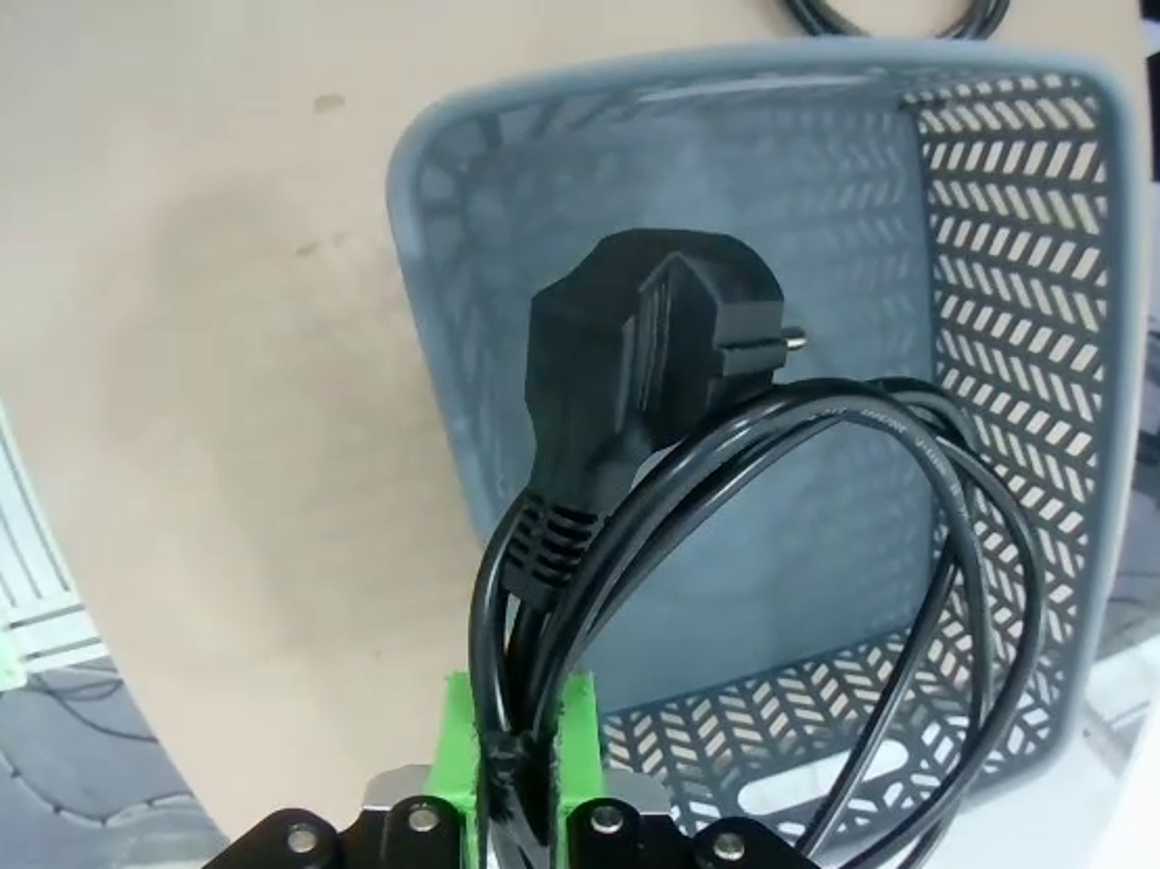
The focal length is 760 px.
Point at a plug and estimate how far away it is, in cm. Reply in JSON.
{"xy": [659, 333], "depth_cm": 11.0}
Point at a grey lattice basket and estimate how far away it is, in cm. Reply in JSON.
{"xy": [933, 193], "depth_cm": 29.7}
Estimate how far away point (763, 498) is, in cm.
35.6
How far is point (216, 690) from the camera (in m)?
0.335
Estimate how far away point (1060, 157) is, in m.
0.217
